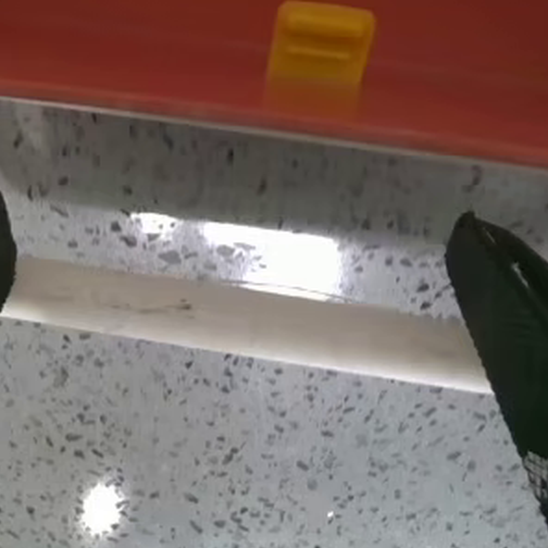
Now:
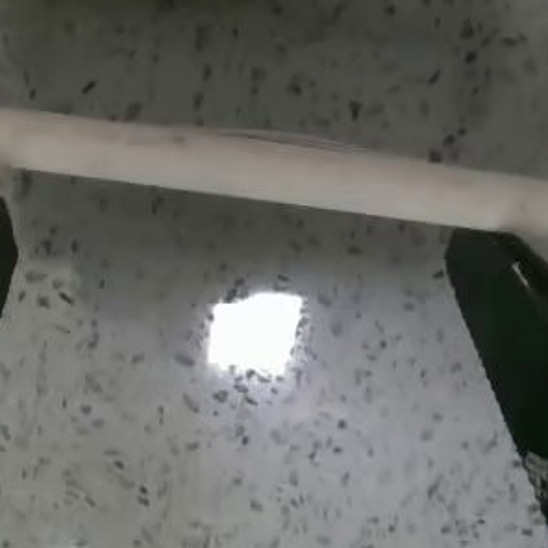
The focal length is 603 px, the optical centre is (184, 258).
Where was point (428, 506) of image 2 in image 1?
out of view
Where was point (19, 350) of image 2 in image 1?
[61, 484]
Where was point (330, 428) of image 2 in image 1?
out of view
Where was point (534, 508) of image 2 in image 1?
out of view
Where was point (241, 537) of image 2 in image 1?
out of view
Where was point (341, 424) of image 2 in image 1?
out of view
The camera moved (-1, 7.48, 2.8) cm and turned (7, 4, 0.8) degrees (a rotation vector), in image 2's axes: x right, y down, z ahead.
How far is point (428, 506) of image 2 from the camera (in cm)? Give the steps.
In image 1: out of view, so can't triangulate
Depth ~ 16.6 cm
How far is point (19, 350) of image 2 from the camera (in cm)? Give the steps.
In image 1: (61, 484)
Lens distortion: small
Without the rotation = (61, 484) rotated by (-7, -4, -0.8) degrees = (12, 580)
Disparity in y = 580 - 350 = 230 px
Pixels from centre = 580 - 258 = 322 px
Depth = (focal length * move down - pixels from centre * move ahead) / disparity = (603 * 7.48 - 322 * 2.8) / 230 = (4510.44 - 901.6) / 230 = 3608.84 / 230 = 15.7 cm
